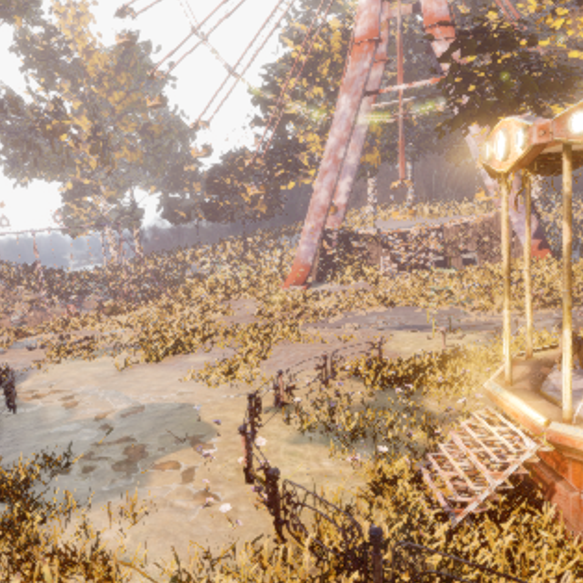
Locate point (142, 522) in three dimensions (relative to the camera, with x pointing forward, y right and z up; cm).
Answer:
(855, -229, -356)

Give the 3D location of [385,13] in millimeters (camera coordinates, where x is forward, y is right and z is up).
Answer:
(46050, 6013, 19303)

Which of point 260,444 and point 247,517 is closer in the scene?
point 247,517

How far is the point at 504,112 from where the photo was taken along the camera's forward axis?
29.0m

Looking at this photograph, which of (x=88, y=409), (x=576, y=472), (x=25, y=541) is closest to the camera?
(x=25, y=541)

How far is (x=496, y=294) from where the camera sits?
98.8ft

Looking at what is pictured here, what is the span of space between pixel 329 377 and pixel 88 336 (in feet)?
57.2

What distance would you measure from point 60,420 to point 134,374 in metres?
4.60

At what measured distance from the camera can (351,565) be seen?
6.58 meters

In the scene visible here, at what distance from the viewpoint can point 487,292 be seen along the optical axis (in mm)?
30034

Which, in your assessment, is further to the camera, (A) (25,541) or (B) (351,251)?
(B) (351,251)

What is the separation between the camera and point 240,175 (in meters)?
65.4

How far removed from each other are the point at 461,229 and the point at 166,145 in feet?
158

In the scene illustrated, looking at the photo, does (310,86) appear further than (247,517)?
Yes

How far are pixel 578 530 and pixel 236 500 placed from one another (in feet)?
15.2

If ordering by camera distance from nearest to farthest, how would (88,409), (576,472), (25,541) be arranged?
(25,541), (576,472), (88,409)

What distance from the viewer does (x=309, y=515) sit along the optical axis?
8722mm

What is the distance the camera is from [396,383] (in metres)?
14.9

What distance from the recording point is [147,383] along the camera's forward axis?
17.4 m

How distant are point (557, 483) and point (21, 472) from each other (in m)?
8.55

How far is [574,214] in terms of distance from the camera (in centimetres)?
7083

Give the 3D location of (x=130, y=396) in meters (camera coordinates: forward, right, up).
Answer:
(16.06, -4.57, -2.99)

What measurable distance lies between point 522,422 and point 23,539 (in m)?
7.04
